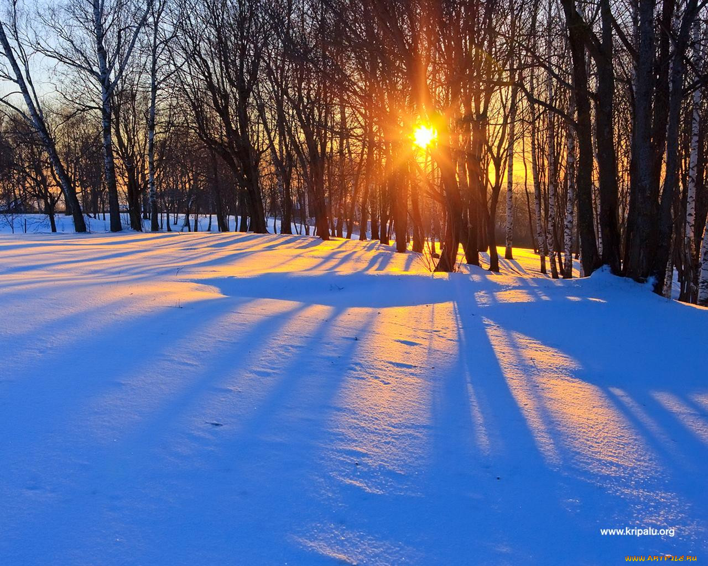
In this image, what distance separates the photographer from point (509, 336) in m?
4.53

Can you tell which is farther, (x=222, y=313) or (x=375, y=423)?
(x=222, y=313)

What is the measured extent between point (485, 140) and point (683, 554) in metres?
13.8

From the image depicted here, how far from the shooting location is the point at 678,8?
859cm

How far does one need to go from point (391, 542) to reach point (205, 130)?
20592 millimetres

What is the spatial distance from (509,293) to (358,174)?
55.9 ft

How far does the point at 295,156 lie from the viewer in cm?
3038

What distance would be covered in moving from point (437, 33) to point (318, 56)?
3.32 m

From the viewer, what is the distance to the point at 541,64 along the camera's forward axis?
7.29 metres

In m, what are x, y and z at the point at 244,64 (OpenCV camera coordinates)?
(-4.44, -8.84, 17.86)

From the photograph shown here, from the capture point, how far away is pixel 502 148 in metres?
18.6

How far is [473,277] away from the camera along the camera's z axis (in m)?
8.26

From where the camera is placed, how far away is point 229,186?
3562 centimetres

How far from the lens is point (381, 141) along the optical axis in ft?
31.2

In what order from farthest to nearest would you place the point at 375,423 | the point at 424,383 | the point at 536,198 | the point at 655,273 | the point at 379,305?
the point at 536,198 → the point at 655,273 → the point at 379,305 → the point at 424,383 → the point at 375,423

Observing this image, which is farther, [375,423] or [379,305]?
[379,305]

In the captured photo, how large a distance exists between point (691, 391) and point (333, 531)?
10.2 feet

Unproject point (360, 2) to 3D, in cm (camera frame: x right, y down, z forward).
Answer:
(12, -548, 862)

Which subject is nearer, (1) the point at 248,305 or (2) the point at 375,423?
(2) the point at 375,423

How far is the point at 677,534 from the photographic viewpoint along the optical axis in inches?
69.1

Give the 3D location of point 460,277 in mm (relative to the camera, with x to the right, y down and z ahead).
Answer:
(1957, -97, 8125)

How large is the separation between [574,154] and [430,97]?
11.6 m

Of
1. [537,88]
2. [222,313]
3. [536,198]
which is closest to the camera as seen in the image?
[222,313]
